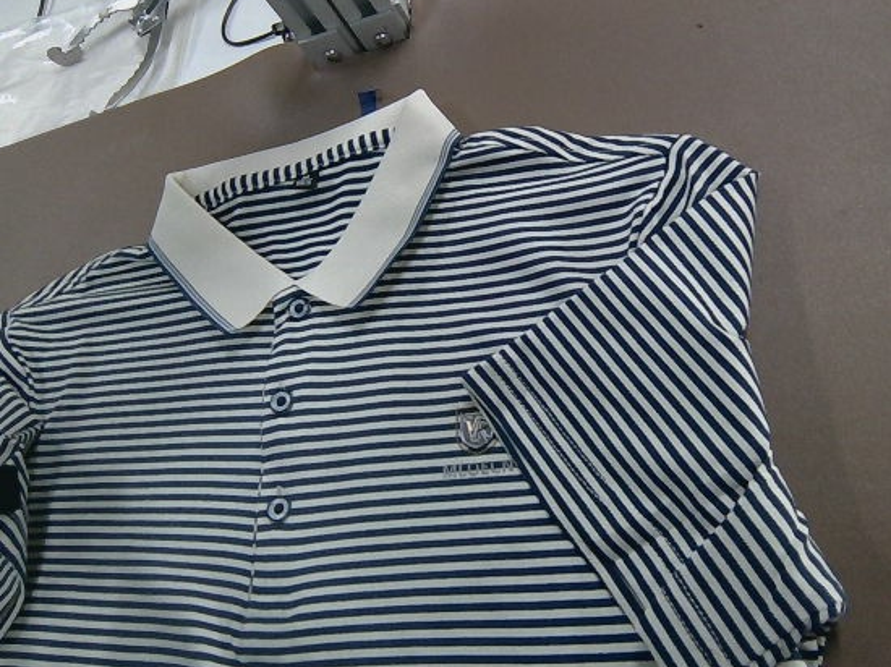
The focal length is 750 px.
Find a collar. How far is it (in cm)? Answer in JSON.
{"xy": [217, 269], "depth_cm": 40.4}
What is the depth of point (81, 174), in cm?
48.9
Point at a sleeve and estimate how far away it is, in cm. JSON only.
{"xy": [624, 403], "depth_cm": 30.6}
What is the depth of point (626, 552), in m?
0.286
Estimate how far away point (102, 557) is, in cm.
36.1
